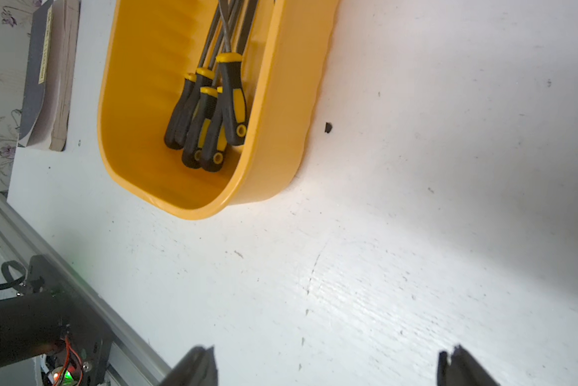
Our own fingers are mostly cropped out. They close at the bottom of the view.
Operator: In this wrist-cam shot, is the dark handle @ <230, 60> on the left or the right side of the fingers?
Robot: Left
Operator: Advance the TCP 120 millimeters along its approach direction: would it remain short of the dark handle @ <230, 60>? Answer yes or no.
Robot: Yes
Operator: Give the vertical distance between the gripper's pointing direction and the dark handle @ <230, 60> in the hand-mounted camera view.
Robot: Up 48 millimeters
